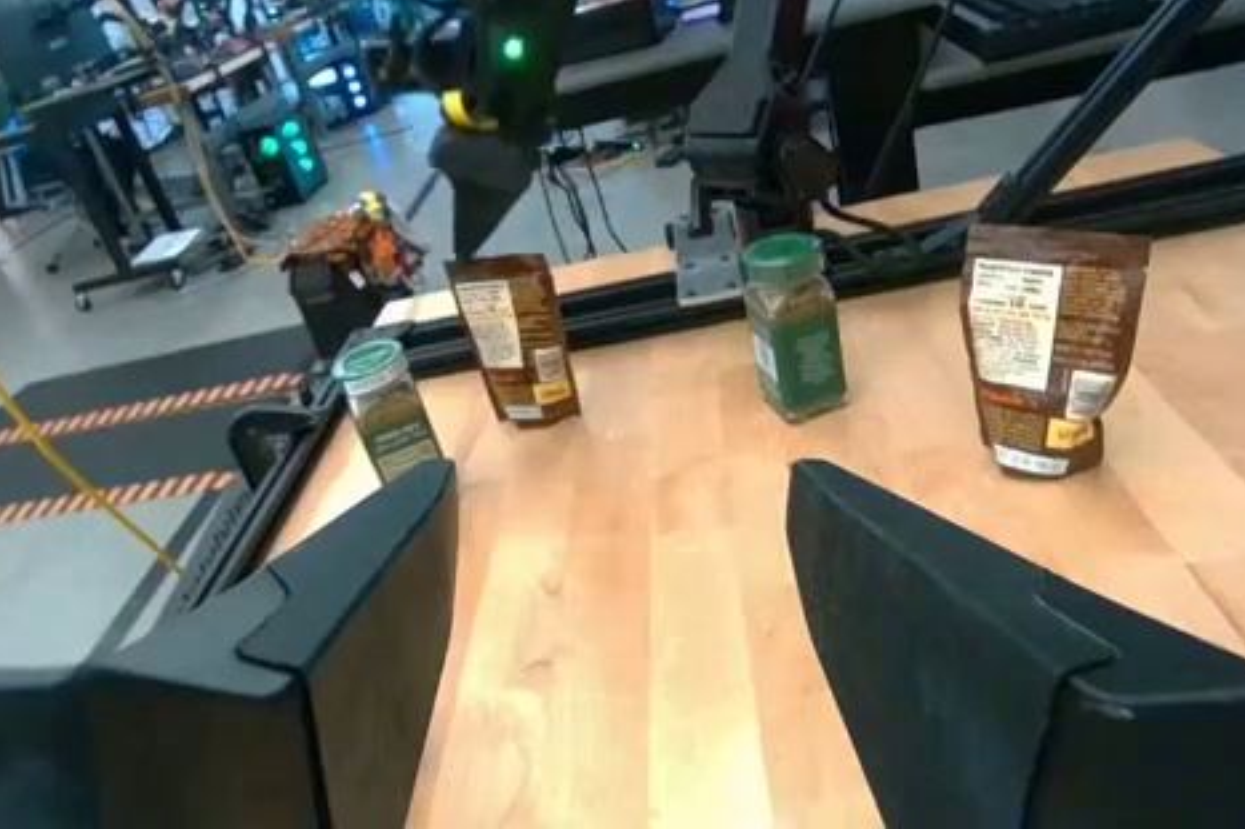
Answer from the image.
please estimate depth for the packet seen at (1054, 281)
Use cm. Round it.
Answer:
40
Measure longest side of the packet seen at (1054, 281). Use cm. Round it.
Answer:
12
